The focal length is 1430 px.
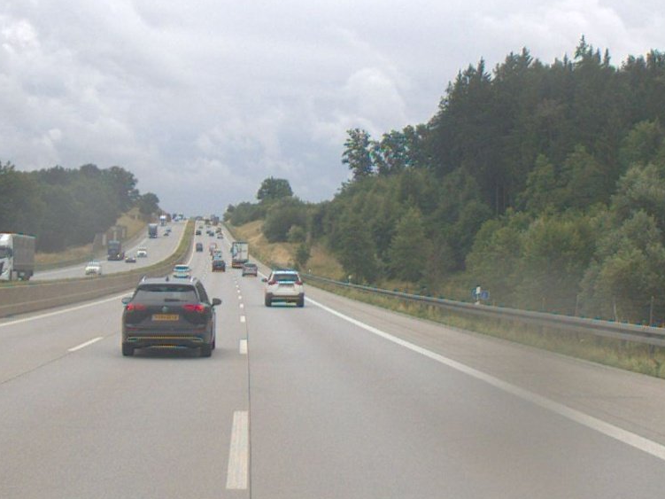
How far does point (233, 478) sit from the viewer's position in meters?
10.9

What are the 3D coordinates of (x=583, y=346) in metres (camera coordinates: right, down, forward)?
(5.22, 1.93, 29.96)

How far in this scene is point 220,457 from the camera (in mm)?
12139

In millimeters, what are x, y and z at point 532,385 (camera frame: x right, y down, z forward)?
(2915, 1891, 20990)

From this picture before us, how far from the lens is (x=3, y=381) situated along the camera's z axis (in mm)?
20273

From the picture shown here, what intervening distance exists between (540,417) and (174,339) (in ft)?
32.2

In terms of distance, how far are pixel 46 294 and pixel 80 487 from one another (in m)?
51.6

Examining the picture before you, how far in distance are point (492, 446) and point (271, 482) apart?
3308 mm

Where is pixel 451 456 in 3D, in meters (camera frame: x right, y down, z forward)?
(1.03, 1.72, 12.52)

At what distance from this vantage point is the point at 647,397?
1914 cm

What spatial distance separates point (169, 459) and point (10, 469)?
1415 millimetres

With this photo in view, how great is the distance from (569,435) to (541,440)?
53 centimetres

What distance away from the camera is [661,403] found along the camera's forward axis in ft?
59.6

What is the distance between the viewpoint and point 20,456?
1193 centimetres

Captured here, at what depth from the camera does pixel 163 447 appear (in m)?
12.8

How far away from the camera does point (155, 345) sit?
80.6 ft

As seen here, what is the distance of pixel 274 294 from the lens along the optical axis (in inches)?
2597
